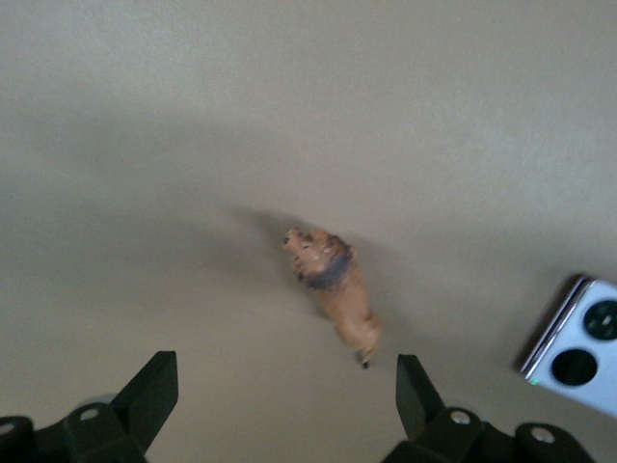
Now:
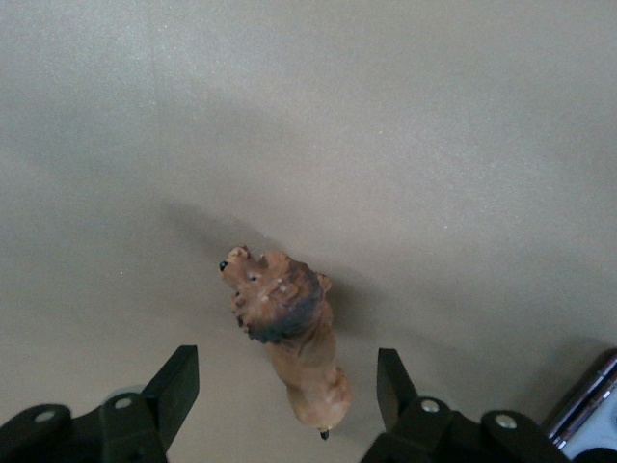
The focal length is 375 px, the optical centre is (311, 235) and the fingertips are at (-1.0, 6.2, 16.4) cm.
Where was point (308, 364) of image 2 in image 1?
[347, 303]
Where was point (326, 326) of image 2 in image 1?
[357, 277]
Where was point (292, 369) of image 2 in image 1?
[336, 306]
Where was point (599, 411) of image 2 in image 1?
[570, 321]
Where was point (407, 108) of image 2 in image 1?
[396, 114]
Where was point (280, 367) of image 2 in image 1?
[326, 305]
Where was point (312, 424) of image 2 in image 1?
[355, 347]
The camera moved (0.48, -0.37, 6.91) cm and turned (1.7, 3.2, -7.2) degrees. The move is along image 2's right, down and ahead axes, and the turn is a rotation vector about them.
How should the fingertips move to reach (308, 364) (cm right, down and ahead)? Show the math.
Match in image 1: (347, 303)
Lens distortion: small
With the camera's turn undone = (347, 303) rotated by (-1.7, -3.2, 7.2) degrees = (317, 317)
Parallax in y = 317 - 364 = -47 px
Pixels from centre = 317 - 235 = 82 px
Depth = (focal length * move down - pixels from centre * move ahead) / parallax = (375 * (-0.37) - 82 * 6.91) / (-47) = (-138.75 - 566.62) / (-47) = -705.37 / (-47) = 15.0 cm
Right of the camera = (x - centre x) * depth / focal length = (308 - 311) * 15.0 / 375 = -0.1 cm
Down from the camera = (y - centre y) * depth / focal length = (364 - 235) * 15.0 / 375 = 5.2 cm
From the fingertips = (right, down, depth) - fingertips = (-0.1, 5.2, 15.0) - (-1.0, 6.2, 16.4) = (0.9, -1.0, -1.4) cm
Between the fingers? maybe
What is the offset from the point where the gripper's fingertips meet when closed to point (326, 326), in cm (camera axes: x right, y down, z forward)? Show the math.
Match in image 1: (357, 277)
Lens distortion: small
With the camera's turn undone = (357, 277) rotated by (-1.7, -3.2, 7.2) degrees = (330, 292)
Parallax in y = 292 - 326 = -34 px
Pixels from centre = 292 - 235 = 57 px
Depth = (focal length * move down - pixels from centre * move ahead) / parallax = (375 * (-0.37) - 57 * 6.91) / (-34) = (-138.75 - 393.87) / (-34) = -532.62 / (-34) = 15.7 cm
Right of the camera = (x - centre x) * depth / focal length = (326 - 311) * 15.7 / 375 = 0.6 cm
Down from the camera = (y - centre y) * depth / focal length = (326 - 235) * 15.7 / 375 = 3.8 cm
From the fingertips = (right, down, depth) - fingertips = (0.6, 3.8, 15.7) - (-1.0, 6.2, 16.4) = (1.6, -2.4, -0.7) cm
Between the fingers? no
